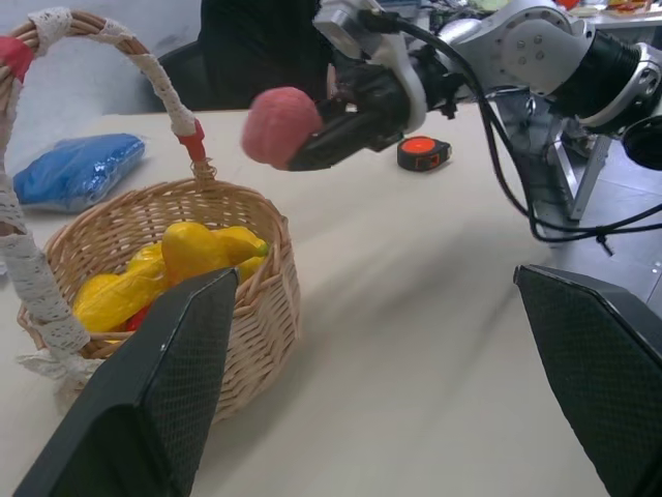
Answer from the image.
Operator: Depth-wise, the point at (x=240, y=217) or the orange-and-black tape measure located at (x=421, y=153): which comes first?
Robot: The point at (x=240, y=217).
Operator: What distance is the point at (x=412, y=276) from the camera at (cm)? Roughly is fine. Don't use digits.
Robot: Thirty-nine centimetres.
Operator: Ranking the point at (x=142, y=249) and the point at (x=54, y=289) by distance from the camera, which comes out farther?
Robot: The point at (x=142, y=249).
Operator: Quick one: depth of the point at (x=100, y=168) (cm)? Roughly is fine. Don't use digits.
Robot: Fifty-six centimetres.
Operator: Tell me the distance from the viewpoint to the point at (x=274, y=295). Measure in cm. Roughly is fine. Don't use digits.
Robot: Twenty-six centimetres.
